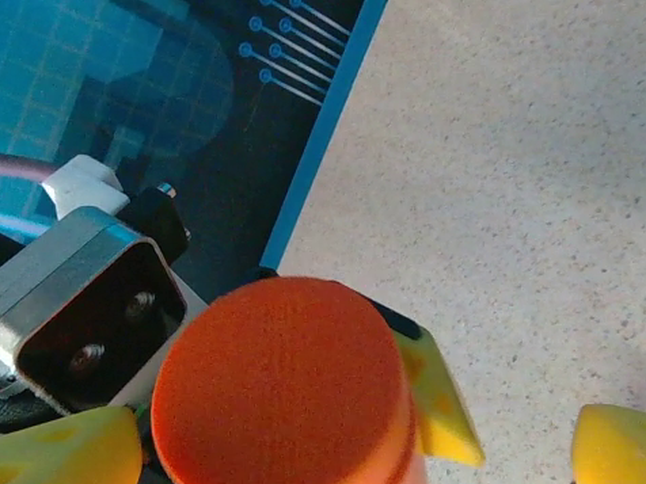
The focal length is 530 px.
- camera to pixel x=269, y=315 distance pls
- Approx. 9.7 cm.
- Say the depth of pixel x=449, y=35.
- Approx. 56.8 cm.
- How far back from the lens is pixel x=152, y=271?
- Approx. 13.9 cm.
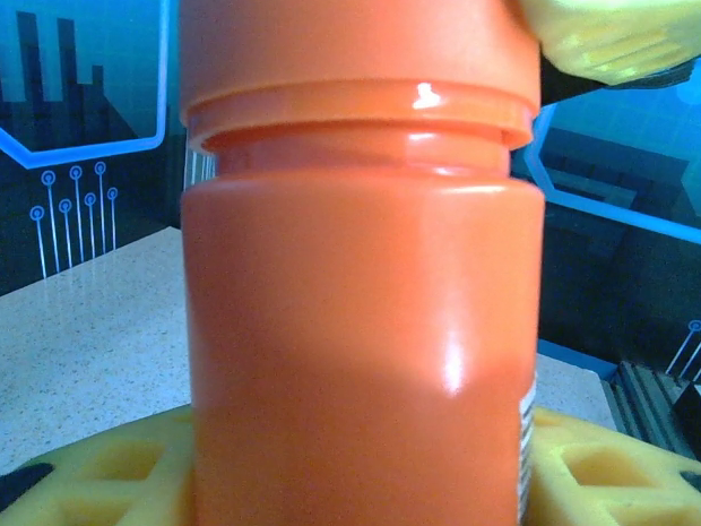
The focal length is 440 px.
- camera to pixel x=473, y=20 distance pls
- Approx. 4.4 cm.
- Say the depth of pixel x=223, y=263.
- Approx. 4.8 cm.
- How far back from the lens is pixel x=161, y=10?
- Approx. 58.0 cm.
